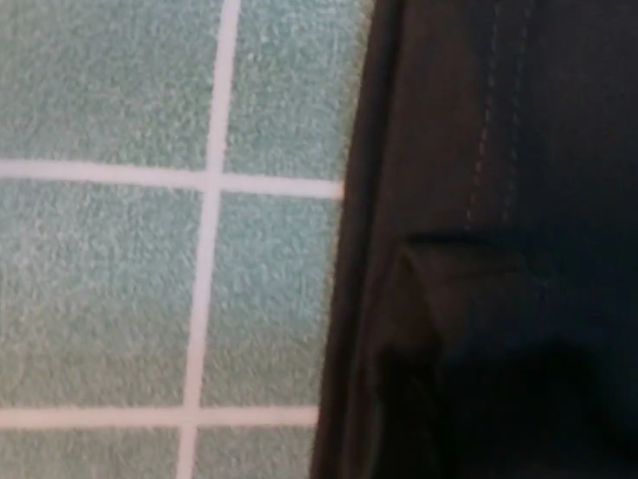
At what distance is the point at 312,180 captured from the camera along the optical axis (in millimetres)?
122

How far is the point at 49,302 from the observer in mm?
114

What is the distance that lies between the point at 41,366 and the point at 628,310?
9.9 centimetres

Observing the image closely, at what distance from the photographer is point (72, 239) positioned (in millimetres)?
113

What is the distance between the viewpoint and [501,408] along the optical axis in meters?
0.13

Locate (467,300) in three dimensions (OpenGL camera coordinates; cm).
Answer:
(2.4, -1.0, -12.8)

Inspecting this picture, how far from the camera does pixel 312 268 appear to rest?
0.12m

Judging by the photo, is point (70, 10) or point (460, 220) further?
point (460, 220)

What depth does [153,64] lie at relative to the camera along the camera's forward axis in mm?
111

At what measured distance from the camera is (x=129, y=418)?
121mm

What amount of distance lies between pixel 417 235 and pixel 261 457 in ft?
0.15

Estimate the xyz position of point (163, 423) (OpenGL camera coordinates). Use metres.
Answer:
(-0.025, -0.030, -0.123)

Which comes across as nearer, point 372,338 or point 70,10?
point 70,10

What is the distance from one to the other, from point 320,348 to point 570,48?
6.2cm

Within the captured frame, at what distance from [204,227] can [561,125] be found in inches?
2.34

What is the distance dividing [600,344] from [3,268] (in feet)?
0.33

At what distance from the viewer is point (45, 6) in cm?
10.4

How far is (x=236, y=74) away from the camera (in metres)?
0.12

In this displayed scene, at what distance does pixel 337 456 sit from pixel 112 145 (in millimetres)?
64

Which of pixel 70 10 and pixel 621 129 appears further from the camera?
pixel 621 129

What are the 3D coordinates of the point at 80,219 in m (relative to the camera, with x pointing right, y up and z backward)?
(-0.035, 0.003, -0.113)
